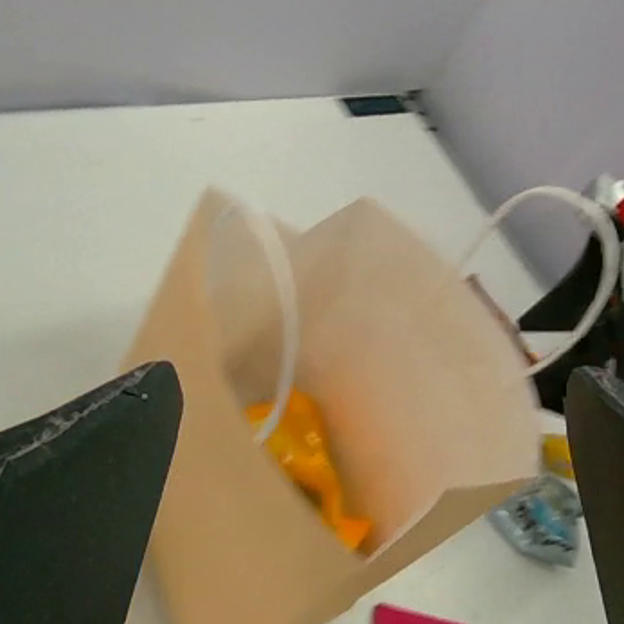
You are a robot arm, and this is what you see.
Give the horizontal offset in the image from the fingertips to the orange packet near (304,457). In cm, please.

left: 5.6 cm

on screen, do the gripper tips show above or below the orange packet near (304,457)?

above

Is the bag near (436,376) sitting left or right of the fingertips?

right

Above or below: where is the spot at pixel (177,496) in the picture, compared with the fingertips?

below

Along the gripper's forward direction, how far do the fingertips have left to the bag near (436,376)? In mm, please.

167 mm

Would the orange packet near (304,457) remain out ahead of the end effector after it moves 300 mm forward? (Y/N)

N

